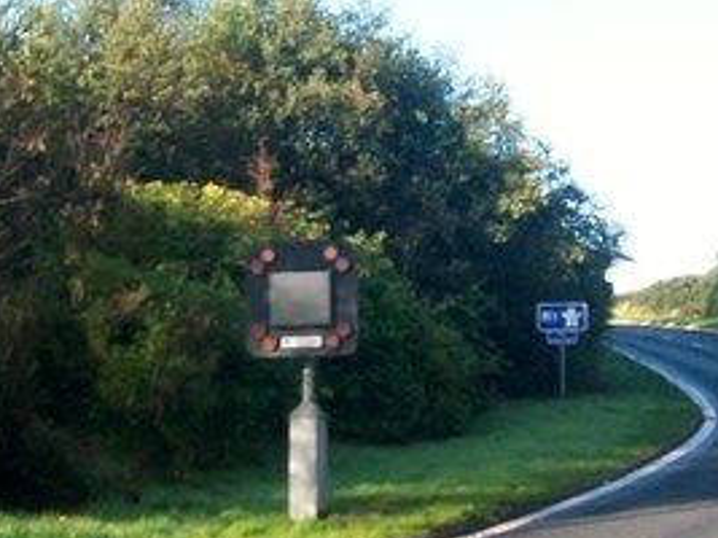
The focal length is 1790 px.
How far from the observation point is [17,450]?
20437 mm

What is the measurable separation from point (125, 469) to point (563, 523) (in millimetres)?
5855

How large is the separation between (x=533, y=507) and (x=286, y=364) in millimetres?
6729

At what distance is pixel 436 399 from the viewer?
3314 centimetres

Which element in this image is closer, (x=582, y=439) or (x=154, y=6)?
(x=582, y=439)

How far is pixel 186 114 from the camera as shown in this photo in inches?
1498

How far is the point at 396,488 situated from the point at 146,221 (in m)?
8.15

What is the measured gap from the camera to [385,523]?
1936cm

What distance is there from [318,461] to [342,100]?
21594 millimetres

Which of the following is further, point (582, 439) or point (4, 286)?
point (582, 439)

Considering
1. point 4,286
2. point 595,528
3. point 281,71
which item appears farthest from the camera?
point 281,71

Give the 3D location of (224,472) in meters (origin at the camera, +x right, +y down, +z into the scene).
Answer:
(-1.88, 2.83, 24.98)

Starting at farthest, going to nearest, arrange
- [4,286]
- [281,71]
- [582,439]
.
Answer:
1. [281,71]
2. [582,439]
3. [4,286]

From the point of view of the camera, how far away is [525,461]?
2744 centimetres

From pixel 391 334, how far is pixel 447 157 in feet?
37.2

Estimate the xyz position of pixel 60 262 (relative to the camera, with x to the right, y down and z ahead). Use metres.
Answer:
(-4.13, -0.09, 24.81)

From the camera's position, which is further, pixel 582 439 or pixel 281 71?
pixel 281 71

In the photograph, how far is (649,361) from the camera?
64638 mm

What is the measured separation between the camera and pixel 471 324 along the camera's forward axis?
4194 cm

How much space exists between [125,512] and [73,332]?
14.4ft

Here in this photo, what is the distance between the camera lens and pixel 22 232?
2437cm

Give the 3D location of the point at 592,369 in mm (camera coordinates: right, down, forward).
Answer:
(6514, 2808, 49713)

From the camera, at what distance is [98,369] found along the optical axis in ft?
78.0
